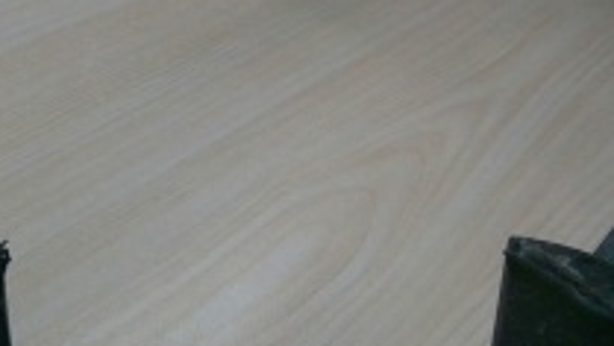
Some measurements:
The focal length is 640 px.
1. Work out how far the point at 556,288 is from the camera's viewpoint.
84 mm
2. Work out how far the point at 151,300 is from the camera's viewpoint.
166 mm
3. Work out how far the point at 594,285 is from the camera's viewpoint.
81 mm
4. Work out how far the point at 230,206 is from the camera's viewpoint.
197 mm
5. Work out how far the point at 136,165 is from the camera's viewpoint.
199 mm
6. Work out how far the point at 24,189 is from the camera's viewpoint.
180 mm
